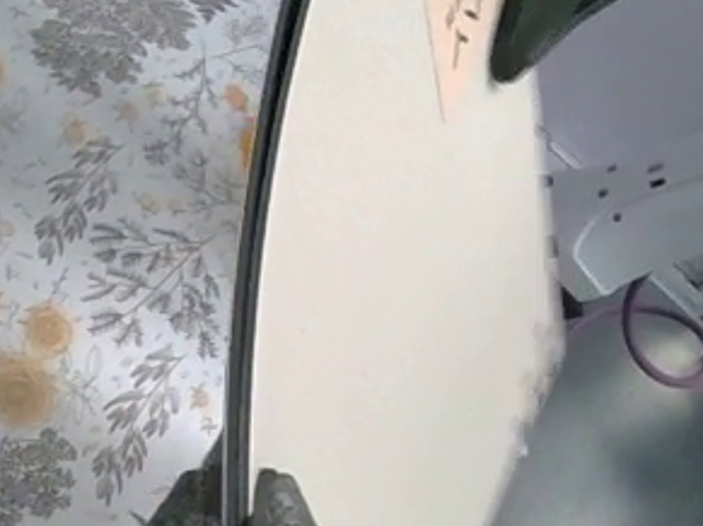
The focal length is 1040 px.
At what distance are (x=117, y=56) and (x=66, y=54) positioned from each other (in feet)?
0.12

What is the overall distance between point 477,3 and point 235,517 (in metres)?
0.18

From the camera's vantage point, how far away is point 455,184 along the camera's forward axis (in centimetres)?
27.2

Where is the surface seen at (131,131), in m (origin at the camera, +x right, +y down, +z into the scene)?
(-0.142, -0.083, 0.666)

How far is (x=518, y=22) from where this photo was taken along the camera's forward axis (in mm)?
286

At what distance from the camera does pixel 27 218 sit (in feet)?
1.92

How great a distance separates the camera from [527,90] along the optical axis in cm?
33.6

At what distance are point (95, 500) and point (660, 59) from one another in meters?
0.59

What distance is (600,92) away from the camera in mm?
914

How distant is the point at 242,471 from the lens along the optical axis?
0.13m

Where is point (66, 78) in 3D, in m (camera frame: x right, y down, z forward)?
(-0.181, -0.115, 0.653)

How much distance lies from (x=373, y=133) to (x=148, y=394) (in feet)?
1.33

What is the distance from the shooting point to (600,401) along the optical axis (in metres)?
0.81

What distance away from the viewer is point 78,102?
651 millimetres

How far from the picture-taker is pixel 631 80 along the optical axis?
896mm

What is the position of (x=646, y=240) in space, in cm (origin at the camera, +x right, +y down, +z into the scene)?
(15.8, -1.1, 58.6)

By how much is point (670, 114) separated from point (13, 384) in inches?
23.82
